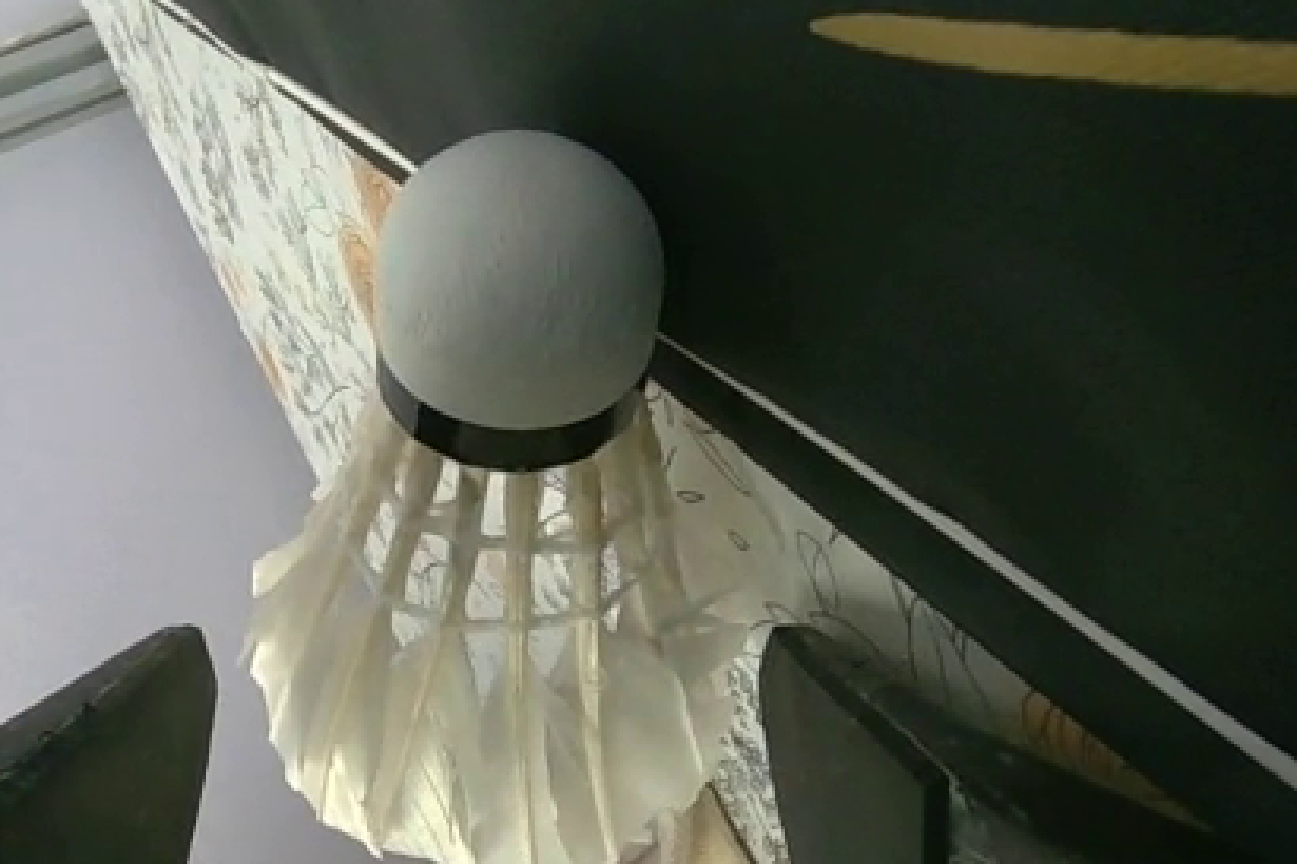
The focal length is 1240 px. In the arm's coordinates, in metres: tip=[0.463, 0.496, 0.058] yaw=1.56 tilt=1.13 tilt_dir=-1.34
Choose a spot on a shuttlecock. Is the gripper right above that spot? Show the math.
Shuttlecock: pixel (491, 640)
Spot straight below the gripper: (740, 542)
Error right in the picture ~ 0.006 m, after correcting for the viewing angle (in raw pixels, the point is left of the landing spot)
Error up in the picture ~ 0.022 m, after correcting for the viewing angle (in raw pixels, the point is below the landing spot)
Picture right, in the arm's axes = (cos(yaw), sin(yaw)) = (cos(1.56), sin(1.56)) = (0.011, 1.000)
Picture up, in the arm's axes = (-sin(yaw), cos(yaw)) = (-1.000, 0.011)
Move = error right * picture right + error up * picture up = 0.006 * (0.011, 1.000) + 0.022 * (-1.000, 0.011) = (-0.022, 0.006) m
Goal = tip + move = (0.463, 0.496) + (-0.022, 0.006) = (0.441, 0.502) m
Distance to move = sqrt((-0.022)**2 + 0.006**2) = 0.023 m
Lined up (within 0.02 m)? 0.023 >= 0.02, so no
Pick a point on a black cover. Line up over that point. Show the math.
Black cover: pixel (1153, 330)
Spot straight below the gripper: (740, 542)
Error right in the picture ~ 0.029 m
Error up in the picture ~ 0.087 m
Picture right, in the arm's axes = (cos(yaw), sin(yaw)) = (cos(1.56), sin(1.56)) = (0.011, 1.000)
Picture up, in the arm's axes = (-sin(yaw), cos(yaw)) = (-1.000, 0.011)
Move = error right * picture right + error up * picture up = 0.029 * (0.011, 1.000) + 0.087 * (-1.000, 0.011) = (-0.087, 0.030) m
Goal = tip + move = (0.463, 0.496) + (-0.087, 0.030) = (0.376, 0.526) m
Distance to move = sqrt((-0.087)**2 + 0.030**2) = 0.092 m
Lined up already (within 0.02 m)? 0.092 >= 0.02, so no
